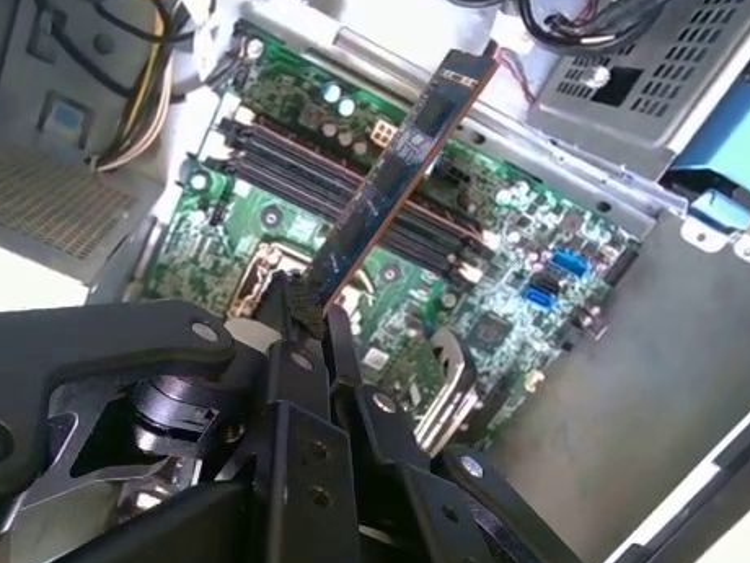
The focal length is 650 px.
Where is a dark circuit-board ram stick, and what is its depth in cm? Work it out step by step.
Position in the image: (393, 185)
Edges: (299, 319), (475, 56)
Span in pixels = √((475 − 299)² + (319 − 56)²) = 316 px
Physical span ≈ 7.0 cm
Depth = focal length × physical span / span in pixels = 650 × 7.0 / 316 = 14.4 cm
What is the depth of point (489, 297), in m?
0.38
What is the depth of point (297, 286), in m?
0.16
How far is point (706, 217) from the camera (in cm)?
21.0
